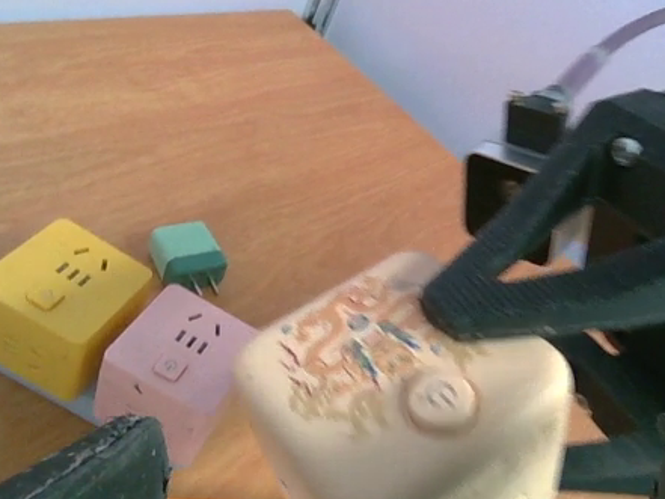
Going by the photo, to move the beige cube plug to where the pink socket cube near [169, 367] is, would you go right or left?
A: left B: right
A
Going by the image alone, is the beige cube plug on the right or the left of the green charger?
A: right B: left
A
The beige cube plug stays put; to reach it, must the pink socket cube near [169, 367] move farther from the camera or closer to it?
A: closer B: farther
A
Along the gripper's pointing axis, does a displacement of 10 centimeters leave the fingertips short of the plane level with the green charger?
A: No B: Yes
B
